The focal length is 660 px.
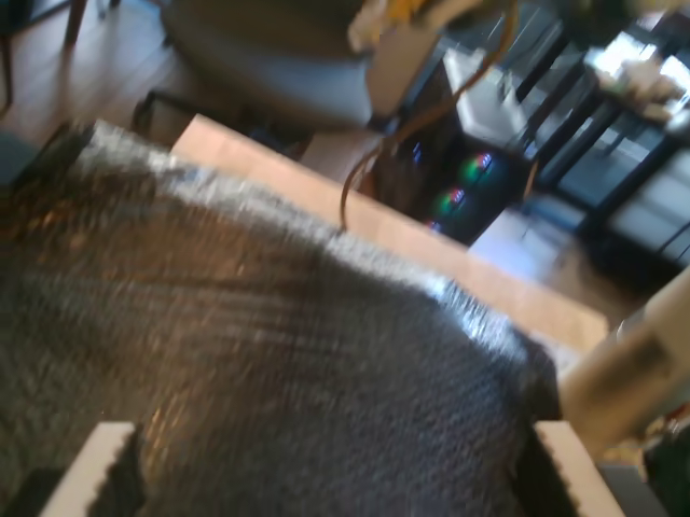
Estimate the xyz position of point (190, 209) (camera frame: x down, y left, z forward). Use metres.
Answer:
(-0.045, 0.129, 0.545)

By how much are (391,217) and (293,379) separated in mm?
390

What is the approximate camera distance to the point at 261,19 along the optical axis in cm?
160.8

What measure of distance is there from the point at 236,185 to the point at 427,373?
0.240 meters

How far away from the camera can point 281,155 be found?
1.904 m

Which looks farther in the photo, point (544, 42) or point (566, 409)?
point (544, 42)

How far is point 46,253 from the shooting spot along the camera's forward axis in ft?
1.515

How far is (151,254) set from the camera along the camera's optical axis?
0.503 metres

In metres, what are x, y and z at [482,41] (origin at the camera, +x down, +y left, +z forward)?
(-1.015, -0.622, 3.026)

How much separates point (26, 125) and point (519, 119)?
136.5 cm

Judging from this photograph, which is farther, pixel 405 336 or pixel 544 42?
pixel 544 42

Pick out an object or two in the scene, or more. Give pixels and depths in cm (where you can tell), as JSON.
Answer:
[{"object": "wooden table", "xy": [516, 290], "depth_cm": 85.1}, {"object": "black textured mat", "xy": [236, 324], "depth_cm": 49.6}, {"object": "cable", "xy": [429, 115]}]

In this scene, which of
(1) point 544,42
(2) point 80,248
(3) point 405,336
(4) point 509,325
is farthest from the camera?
(1) point 544,42

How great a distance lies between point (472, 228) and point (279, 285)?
1487 millimetres

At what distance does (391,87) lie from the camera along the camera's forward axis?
2.422m

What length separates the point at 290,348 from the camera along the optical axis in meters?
0.504

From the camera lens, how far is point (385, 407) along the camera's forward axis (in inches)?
19.90

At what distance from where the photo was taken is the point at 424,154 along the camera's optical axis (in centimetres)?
195.9
